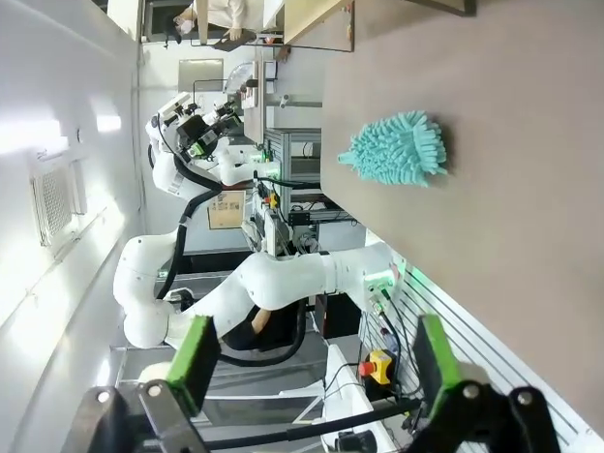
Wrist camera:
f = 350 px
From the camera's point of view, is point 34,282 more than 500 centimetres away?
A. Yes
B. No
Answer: B
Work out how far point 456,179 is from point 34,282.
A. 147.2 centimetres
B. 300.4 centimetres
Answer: B
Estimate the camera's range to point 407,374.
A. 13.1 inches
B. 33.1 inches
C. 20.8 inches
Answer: B
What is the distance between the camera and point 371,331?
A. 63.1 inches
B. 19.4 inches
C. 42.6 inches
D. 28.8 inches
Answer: C
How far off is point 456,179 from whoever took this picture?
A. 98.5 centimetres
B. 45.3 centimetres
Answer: B
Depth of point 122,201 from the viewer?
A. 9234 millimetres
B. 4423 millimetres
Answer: B
